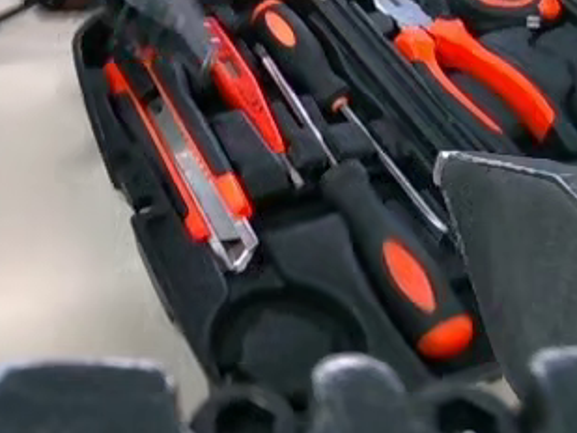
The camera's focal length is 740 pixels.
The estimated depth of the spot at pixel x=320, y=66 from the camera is 0.369 metres.
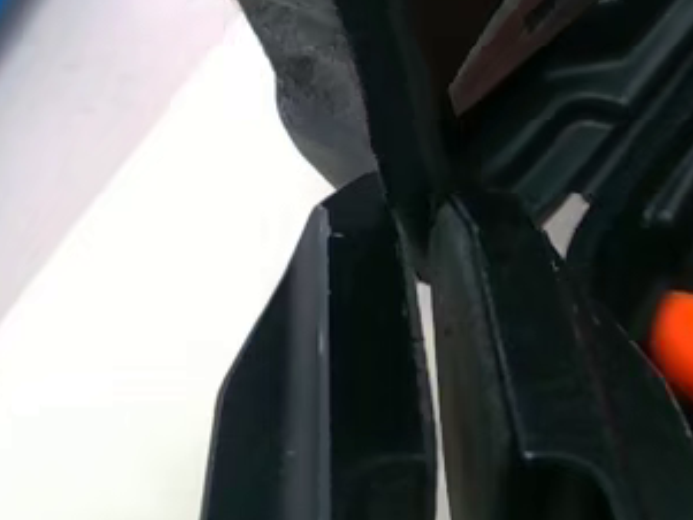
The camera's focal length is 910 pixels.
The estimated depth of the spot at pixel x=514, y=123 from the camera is 0.122 metres.
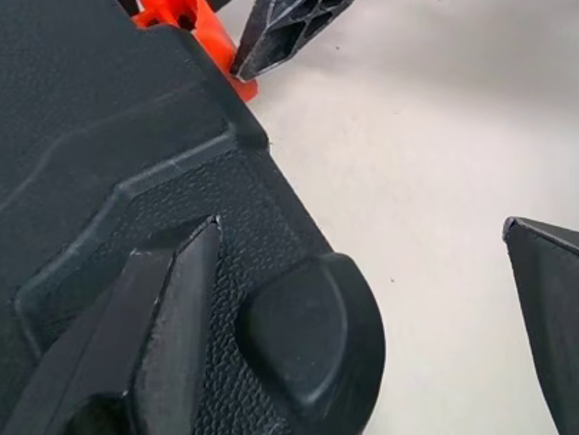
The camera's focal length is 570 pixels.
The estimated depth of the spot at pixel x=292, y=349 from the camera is 0.093 metres.
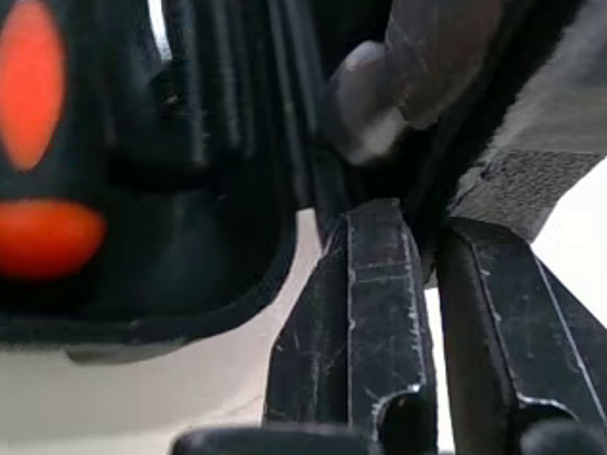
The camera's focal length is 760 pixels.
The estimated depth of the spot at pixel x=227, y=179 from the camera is 0.170 metres.
